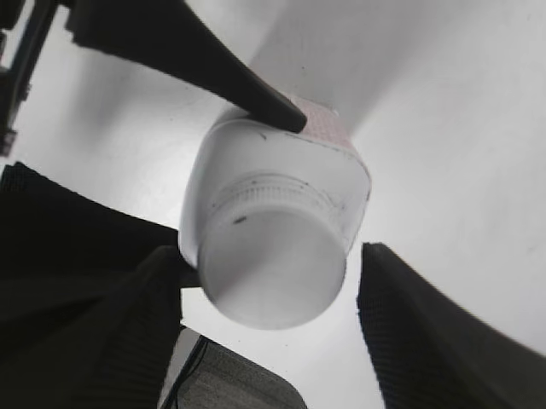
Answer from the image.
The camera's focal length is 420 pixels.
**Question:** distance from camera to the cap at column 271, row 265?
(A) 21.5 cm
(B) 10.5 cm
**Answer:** B

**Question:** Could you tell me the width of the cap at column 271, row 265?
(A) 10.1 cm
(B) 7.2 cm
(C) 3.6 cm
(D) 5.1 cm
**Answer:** C

